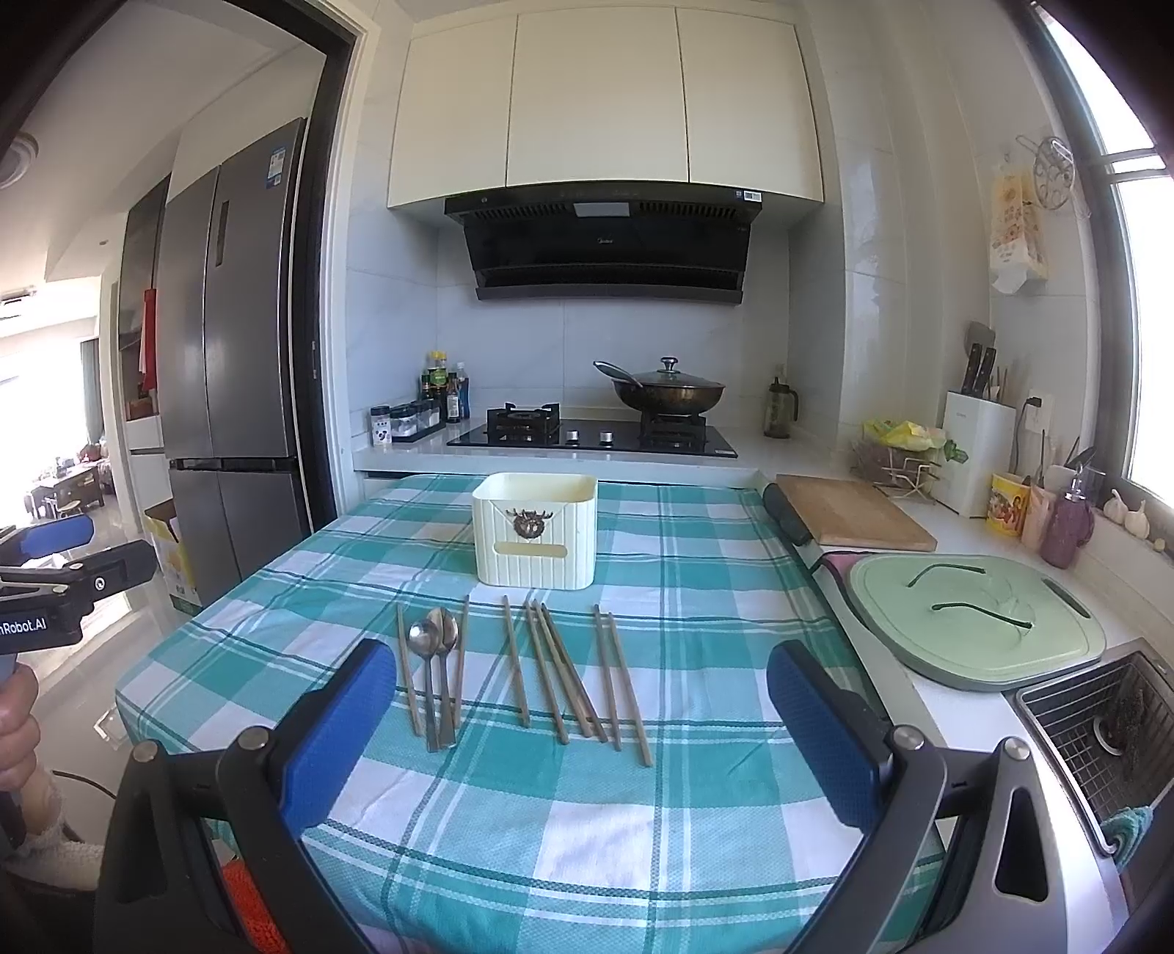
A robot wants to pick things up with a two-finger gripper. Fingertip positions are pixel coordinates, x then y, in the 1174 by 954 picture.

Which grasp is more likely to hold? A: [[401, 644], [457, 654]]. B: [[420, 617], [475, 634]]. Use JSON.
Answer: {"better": "B", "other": "slips"}

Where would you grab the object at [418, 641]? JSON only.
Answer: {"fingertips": [[396, 647], [467, 626]]}

